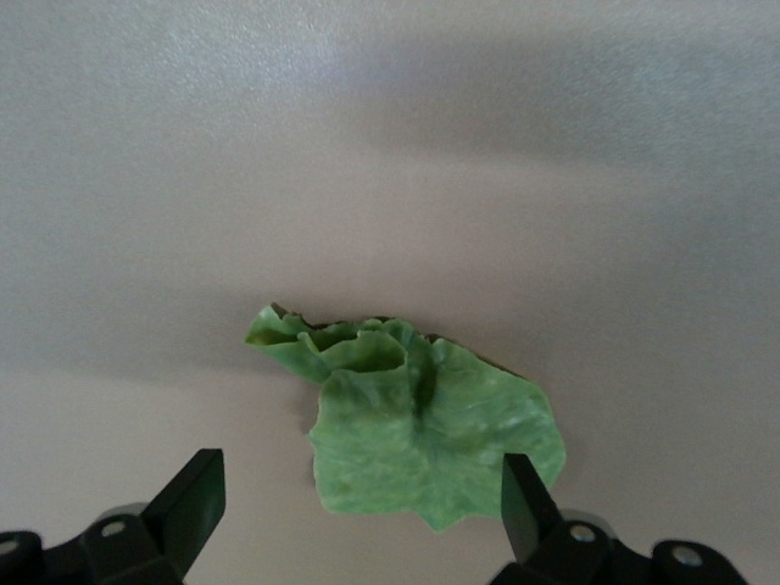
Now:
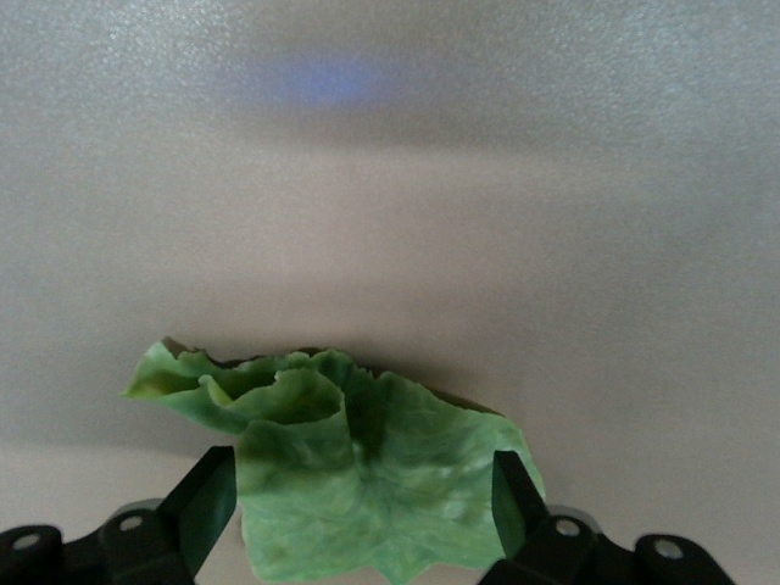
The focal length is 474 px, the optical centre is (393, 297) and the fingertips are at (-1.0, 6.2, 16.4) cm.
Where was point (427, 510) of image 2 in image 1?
[467, 456]
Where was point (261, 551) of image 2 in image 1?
[329, 485]
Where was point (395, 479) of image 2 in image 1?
[442, 430]
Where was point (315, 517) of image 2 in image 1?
[375, 458]
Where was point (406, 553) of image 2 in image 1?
[446, 499]
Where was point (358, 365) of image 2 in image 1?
[419, 332]
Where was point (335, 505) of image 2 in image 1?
[394, 443]
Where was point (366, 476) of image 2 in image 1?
[418, 426]
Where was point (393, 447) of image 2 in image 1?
[443, 397]
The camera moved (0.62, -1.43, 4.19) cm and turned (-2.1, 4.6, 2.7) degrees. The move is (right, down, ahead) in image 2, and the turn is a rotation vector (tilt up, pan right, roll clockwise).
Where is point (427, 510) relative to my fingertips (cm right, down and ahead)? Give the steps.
In image 1: (467, 456)
Lens distortion: small
Corrected for the turn = (467, 456) rotated by (2.1, -4.6, -2.7) degrees = (435, 433)
Disparity in y = 433 - 510 = -77 px
Pixels from centre = 433 - 297 = 136 px
Depth = (focal length · move down - pixels from centre · move ahead) / disparity = (474 · (-1.43) - 136 · 4.19) / (-77) = (-677.82 - 569.84) / (-77) = -1247.66 / (-77) = 16.2 cm
Right of the camera = (x - centre x) · depth / focal length = (427 - 393) · 16.2 / 474 = 1.2 cm
Down from the camera = (y - centre y) · depth / focal length = (510 - 297) · 16.2 / 474 = 7.3 cm
From the fingertips = (right, down, depth) - fingertips = (1.2, 7.3, 16.2) - (-1.0, 6.2, 16.4) = (2.2, 1.1, -0.2) cm
Would the fingertips close on that exact spot? maybe
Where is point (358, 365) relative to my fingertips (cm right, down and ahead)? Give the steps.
In image 1: (419, 332)
Lens distortion: small
Corrected for the turn = (419, 332) rotated by (2.1, -4.6, -2.7) degrees = (382, 314)
Disparity in y = 314 - 365 = -51 px
Pixels from centre = 314 - 297 = 17 px
Depth = (focal length · move down - pixels from centre · move ahead) / disparity = (474 · (-1.43) - 17 · 4.19) / (-51) = (-677.82 - 71.23) / (-51) = -749.05 / (-51) = 14.7 cm
Right of the camera = (x - centre x) · depth / focal length = (358 - 393) · 14.7 / 474 = -1.1 cm
Down from the camera = (y - centre y) · depth / focal length = (365 - 297) · 14.7 / 474 = 2.1 cm
From the fingertips = (right, down, depth) - fingertips = (-1.1, 2.1, 14.7) - (-1.0, 6.2, 16.4) = (-0.1, -4.1, -1.7) cm
Would the fingertips close on that exact spot? no
